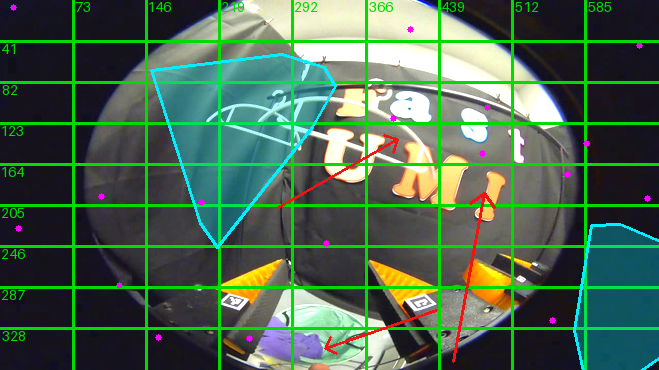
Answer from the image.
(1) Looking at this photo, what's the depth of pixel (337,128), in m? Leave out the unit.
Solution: 0.877
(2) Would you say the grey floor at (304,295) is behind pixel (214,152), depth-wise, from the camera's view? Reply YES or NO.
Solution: YES
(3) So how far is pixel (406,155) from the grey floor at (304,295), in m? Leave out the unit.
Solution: 1.094
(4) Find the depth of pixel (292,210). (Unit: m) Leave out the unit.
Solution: 1.029
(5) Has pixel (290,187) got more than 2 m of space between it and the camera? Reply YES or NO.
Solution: NO
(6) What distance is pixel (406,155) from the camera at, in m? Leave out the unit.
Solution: 0.708
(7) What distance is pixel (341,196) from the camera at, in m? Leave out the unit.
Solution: 0.880
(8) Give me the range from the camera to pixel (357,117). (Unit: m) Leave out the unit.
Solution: 0.815
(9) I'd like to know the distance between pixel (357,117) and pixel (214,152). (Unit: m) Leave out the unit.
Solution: 0.739
